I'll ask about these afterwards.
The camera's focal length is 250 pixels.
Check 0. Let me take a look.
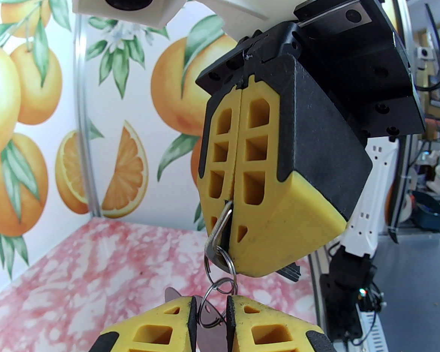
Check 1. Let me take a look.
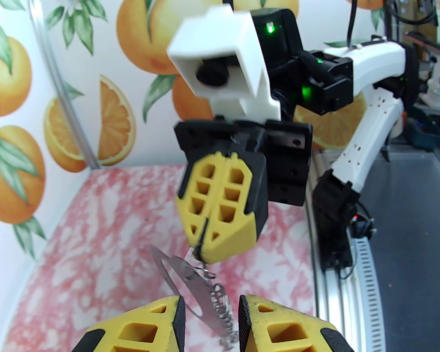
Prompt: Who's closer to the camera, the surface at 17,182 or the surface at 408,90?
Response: surface at 408,90

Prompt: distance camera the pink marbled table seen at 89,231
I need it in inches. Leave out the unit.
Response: 24.1

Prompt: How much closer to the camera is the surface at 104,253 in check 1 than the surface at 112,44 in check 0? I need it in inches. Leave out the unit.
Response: 4.3

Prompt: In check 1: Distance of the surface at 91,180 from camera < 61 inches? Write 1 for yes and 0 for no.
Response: 1

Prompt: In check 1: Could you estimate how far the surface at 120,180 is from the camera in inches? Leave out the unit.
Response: 30.3

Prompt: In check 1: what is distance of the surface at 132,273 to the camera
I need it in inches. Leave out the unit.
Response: 19.7

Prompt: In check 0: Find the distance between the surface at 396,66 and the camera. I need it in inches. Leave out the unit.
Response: 2.6

